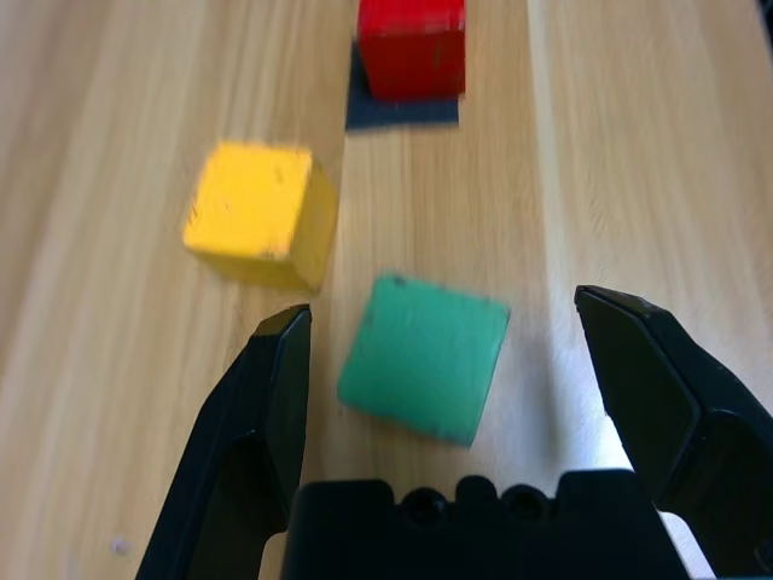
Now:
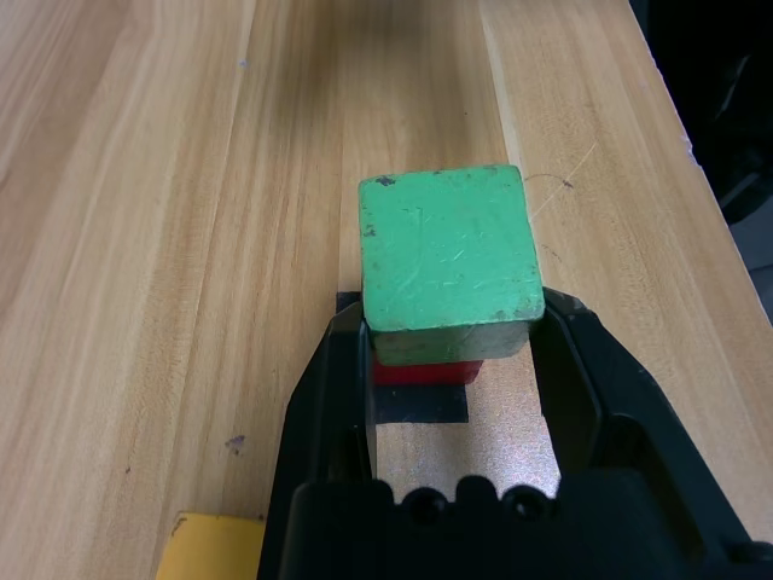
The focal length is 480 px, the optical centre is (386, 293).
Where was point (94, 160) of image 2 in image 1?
out of view
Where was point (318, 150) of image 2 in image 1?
out of view
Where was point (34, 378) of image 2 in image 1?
[127, 109]
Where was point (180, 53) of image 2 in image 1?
out of view
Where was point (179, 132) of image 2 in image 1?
out of view
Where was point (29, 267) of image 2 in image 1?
[116, 28]
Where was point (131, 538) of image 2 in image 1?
hidden
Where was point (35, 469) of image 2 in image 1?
[133, 169]
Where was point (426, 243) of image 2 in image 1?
out of view
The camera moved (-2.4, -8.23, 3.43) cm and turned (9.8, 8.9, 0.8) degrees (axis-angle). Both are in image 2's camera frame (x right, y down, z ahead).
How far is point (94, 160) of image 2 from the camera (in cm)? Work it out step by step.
Match in image 1: out of view, so can't triangulate
Depth ~ 23.4 cm
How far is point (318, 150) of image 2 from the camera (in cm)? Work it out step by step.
Match in image 1: out of view, so can't triangulate
Depth ~ 23.9 cm
